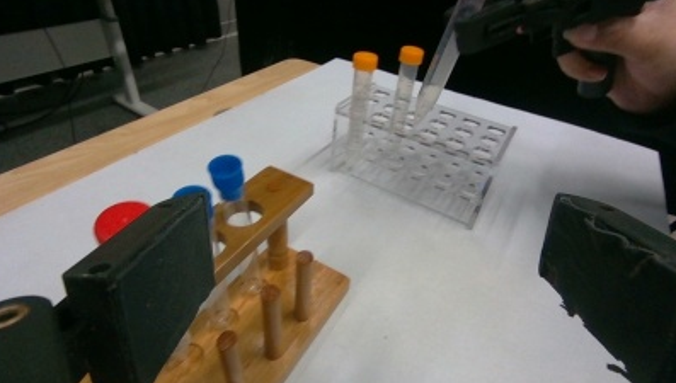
Which is closer to where the photo was taken from, the wooden rack located at (271, 290) or the point at (503, 261)? Answer: The wooden rack located at (271, 290)
Which is closer to where the photo was taken from, the point at (666, 31) or the point at (176, 307)? Answer: The point at (176, 307)
Which is closer to where the photo was taken from, the point at (399, 264) or the point at (109, 322)? Answer: The point at (109, 322)
Find the distance between the point at (274, 356) and the camera. No need to be exact. Answer: 21 cm
